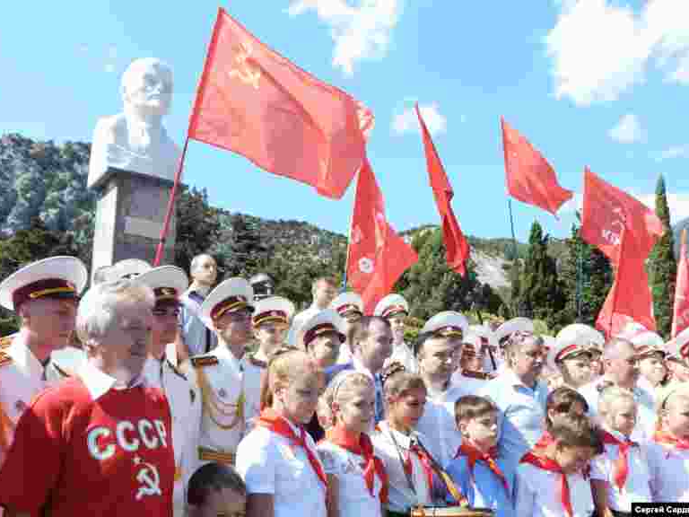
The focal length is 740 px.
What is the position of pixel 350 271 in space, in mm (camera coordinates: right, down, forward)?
(63, 144, 8234)

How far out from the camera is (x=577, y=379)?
6148mm

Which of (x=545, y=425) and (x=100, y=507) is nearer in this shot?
(x=100, y=507)

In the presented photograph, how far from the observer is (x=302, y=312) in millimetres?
7763

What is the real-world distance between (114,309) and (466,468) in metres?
2.60

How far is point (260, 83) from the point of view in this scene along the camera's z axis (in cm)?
609

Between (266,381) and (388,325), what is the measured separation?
1628 mm

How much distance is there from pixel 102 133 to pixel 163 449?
23.4 feet

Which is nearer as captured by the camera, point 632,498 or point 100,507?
point 100,507

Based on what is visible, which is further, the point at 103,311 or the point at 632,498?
the point at 632,498

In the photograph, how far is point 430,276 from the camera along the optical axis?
37024 mm

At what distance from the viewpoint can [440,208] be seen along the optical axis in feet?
28.8

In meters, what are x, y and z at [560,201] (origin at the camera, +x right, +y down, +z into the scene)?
(2.86, -0.76, 9.93)

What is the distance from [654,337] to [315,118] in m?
3.93

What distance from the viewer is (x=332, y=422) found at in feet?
12.7

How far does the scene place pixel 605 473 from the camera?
4.75 m

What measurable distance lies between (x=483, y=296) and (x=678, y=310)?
38.9m

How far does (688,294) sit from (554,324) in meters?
34.9

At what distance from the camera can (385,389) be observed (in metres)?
4.33

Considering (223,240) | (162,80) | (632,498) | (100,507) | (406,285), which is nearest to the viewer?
(100,507)

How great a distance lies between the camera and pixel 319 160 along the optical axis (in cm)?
638

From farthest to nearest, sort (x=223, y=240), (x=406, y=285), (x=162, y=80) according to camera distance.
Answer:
(x=406, y=285), (x=223, y=240), (x=162, y=80)

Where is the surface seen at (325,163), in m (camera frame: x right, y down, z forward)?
(-0.17, -0.82, 6.42)
